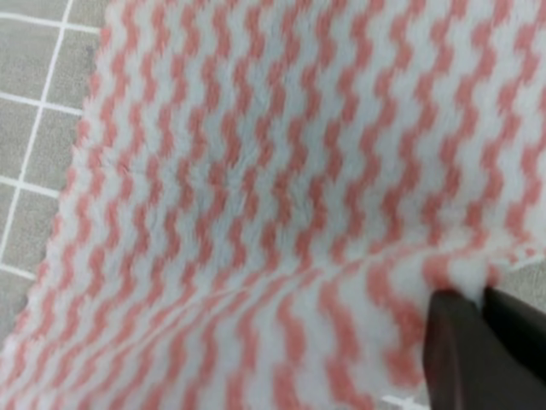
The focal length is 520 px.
**Which sits further from the lens, point (482, 224) or point (42, 225)? Tell me briefly.**
Point (42, 225), I'd say.

**Which sits further from the lens, point (31, 39) or point (232, 44)? Tell me briefly.**
Point (31, 39), I'd say.

**Depth estimate for the cloth at (257, 172), please. (in centimetres) Tell me briefly.**
Maybe 18.1 cm.

**Estimate how far from the lens point (139, 231) is. (in centimetres) Tell me briefly.**
19.1 cm.

**How far into the scene is point (436, 26), counting from the camera, in centimetres? Tell me briefly.**
About 17.2 cm.

**Along the viewing direction, how far away is point (168, 42), in centimetres? Tell me briefly.**
I'd say 19.5 cm.

